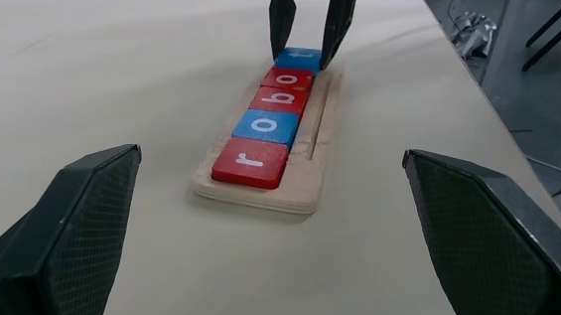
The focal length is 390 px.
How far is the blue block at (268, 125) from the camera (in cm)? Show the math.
Real size ≈ 3.3 cm
Endpoints: (241, 120), (296, 131)
Size in pixels = √((296 − 241)² + (131 − 120)²) = 56 px
Depth = focal length × real size / size in pixels = 390 × 3.3 / 56 = 23.0 cm
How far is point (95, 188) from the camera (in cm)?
7.4
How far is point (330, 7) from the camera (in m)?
0.282
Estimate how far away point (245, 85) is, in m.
0.290
